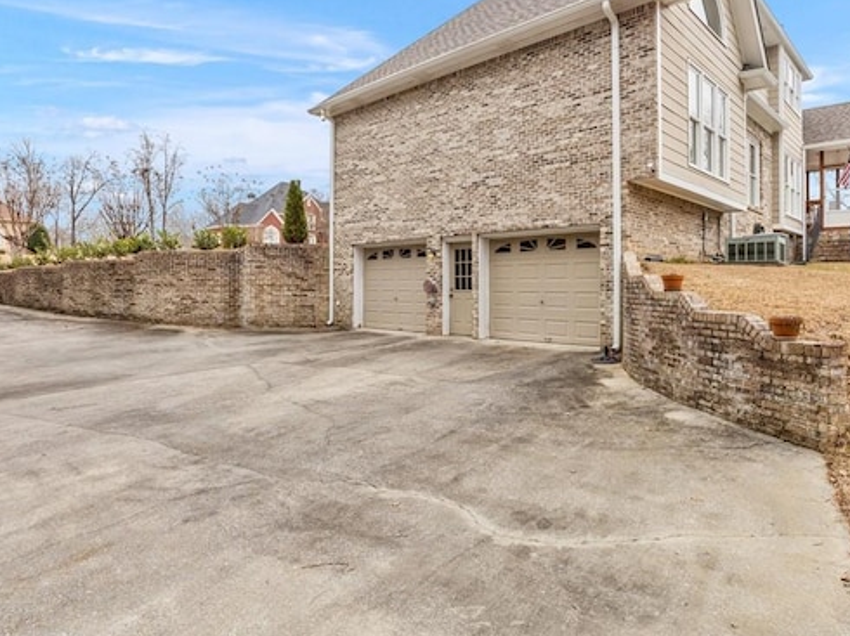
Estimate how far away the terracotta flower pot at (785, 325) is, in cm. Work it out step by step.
Edge pixels: (768, 323), (803, 323)
True size ≈ 33.6 cm
Apparent size = 803 - 768 = 35 px
Focal length ≈ 520 px
Depth = focal length · true size / apparent size = 520 · 33.6 / 35 = 499.2 cm
